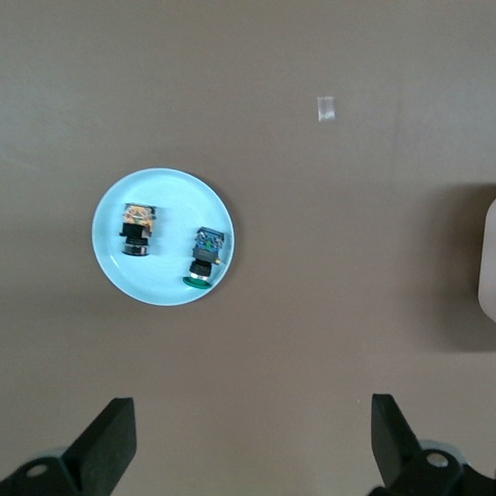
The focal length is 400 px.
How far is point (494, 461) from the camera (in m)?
0.650
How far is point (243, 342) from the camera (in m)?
0.582
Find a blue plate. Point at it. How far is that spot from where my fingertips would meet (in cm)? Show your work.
Where the fingertips would meet: at (256, 403), depth ≈ 16.4 cm
Blue plate: at (187, 206), depth ≈ 53.4 cm
Forward = object depth - fingertip depth = 53.4 - 16.4 = 37.0 cm
Right of the fingertips ≈ -11.5 cm
Down from the fingertips ≈ -12.4 cm
Straight-line distance = √(forward² + right² + down²) = √(37.0² + (-11.5)² + (-12.4)²) = 40.7 cm
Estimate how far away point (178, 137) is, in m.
0.517
